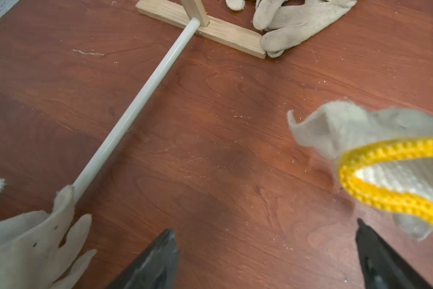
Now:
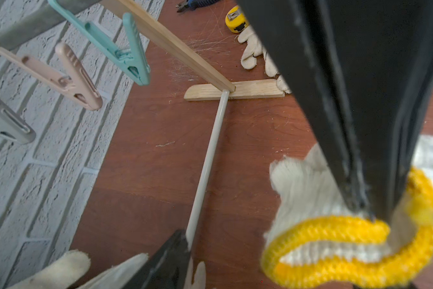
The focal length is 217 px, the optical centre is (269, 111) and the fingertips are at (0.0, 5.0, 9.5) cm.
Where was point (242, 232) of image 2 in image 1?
[160, 195]
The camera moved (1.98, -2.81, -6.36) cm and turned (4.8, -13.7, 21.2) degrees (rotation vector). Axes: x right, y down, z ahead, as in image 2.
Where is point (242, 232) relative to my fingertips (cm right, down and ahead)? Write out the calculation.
In image 1: (160, 195)
Lens distortion: small, but non-square pixels can throw off triangulation
Depth ≈ 33.1 cm
Right of the camera ≈ -4.2 cm
Down from the camera ≈ 17.2 cm
From the fingertips = (right, down, depth) - fingertips = (-4.2, 17.2, 33.1) - (0.0, 5.0, 9.5) = (-4.2, 12.2, 23.6) cm
Between the fingers? no
